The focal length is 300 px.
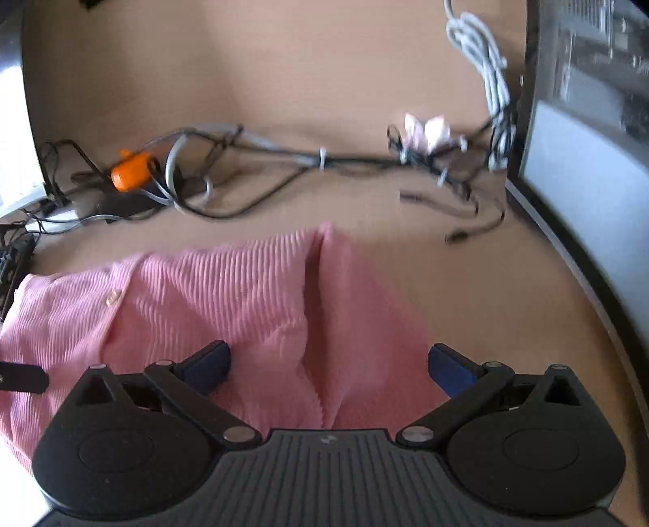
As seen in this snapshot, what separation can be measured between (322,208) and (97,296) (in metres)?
0.208

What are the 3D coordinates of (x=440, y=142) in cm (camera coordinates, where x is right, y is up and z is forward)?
(11.8, 14.4, 28.5)

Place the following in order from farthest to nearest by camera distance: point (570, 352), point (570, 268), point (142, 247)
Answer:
point (142, 247) → point (570, 268) → point (570, 352)

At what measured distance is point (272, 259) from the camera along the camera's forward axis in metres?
0.146

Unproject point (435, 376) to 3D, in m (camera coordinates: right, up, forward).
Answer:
(0.044, -0.041, 0.116)

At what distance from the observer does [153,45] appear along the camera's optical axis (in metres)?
0.227

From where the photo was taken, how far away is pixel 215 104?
291 millimetres

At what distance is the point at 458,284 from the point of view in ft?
0.683

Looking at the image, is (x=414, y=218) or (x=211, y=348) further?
(x=414, y=218)

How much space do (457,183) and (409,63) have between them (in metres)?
0.141

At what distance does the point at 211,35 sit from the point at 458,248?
33.5 cm

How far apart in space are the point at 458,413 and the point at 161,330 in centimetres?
13.4

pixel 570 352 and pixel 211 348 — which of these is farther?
pixel 570 352

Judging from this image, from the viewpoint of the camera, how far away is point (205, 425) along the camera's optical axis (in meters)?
0.058

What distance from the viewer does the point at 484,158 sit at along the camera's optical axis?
1.007ft

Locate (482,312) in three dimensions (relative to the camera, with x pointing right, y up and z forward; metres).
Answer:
(0.105, -0.024, 0.189)

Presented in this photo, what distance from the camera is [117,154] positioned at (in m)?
0.320

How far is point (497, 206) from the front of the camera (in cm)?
27.3

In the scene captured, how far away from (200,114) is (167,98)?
0.050 meters

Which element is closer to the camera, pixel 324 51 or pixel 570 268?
pixel 570 268

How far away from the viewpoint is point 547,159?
0.670 feet

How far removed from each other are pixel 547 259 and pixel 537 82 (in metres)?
0.164

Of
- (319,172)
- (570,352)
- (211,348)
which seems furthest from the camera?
(319,172)
